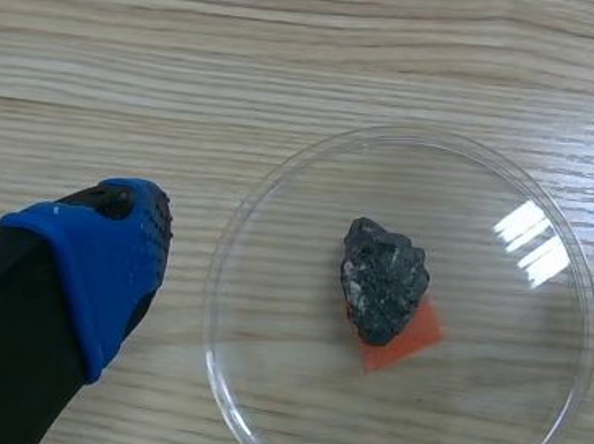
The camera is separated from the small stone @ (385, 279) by 14 cm.
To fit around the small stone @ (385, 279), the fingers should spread 2 cm.
